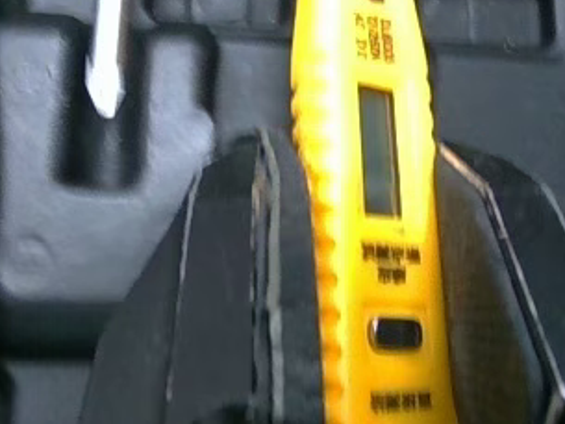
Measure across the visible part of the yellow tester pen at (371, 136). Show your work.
True span ≈ 1.8 cm
Edges: (297, 142), (432, 132)
Span in pixels = √((432 - 297)² + (142 - 132)²) = 135 px
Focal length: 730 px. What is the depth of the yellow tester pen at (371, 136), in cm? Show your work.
Distance from the camera = focal length · true span / span in pixels = 730 · 1.8 / 135 = 9.7 cm
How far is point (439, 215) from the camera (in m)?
0.090
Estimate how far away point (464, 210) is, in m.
0.079
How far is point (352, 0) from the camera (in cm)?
9.9
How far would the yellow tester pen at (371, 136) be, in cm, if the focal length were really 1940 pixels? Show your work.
Distance from the camera = focal length · true span / span in pixels = 1940 · 1.8 / 135 = 25.9 cm
